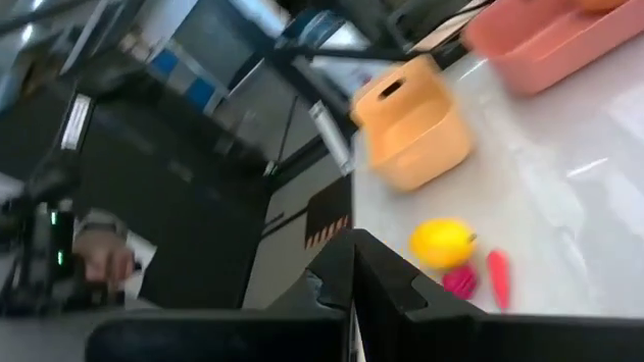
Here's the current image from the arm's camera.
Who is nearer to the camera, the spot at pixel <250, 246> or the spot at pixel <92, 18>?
Should be the spot at pixel <250, 246>.
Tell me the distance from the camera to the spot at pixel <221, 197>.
The spot at pixel <221, 197> sits about 2.67 m away.
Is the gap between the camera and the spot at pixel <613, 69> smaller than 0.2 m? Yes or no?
No.
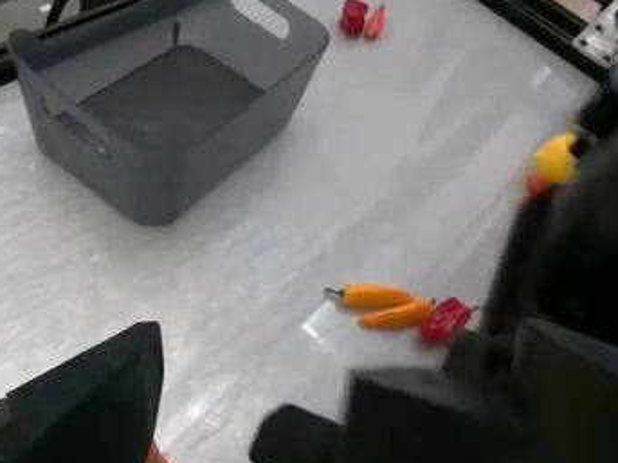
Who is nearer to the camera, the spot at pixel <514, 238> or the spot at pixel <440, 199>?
Should be the spot at pixel <514, 238>.
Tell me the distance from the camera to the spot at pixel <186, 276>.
The spot at pixel <186, 276> sits about 0.38 m away.
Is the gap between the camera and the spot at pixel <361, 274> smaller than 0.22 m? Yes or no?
No.
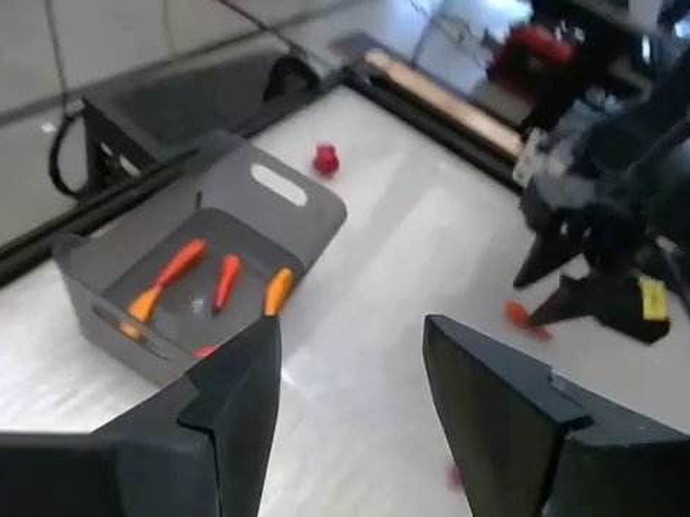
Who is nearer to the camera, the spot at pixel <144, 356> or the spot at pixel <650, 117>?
Should be the spot at pixel <144, 356>.
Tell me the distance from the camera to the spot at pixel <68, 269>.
The spot at pixel <68, 269> sits about 0.26 m away.
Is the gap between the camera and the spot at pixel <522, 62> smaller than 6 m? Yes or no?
Yes.
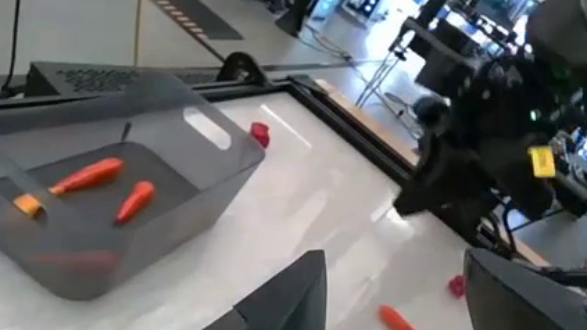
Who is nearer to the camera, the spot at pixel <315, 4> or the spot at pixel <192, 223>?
Should be the spot at pixel <192, 223>.
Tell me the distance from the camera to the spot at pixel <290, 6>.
The spot at pixel <290, 6> sits about 4.56 m away.
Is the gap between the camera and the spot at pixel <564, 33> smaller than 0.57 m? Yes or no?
Yes.
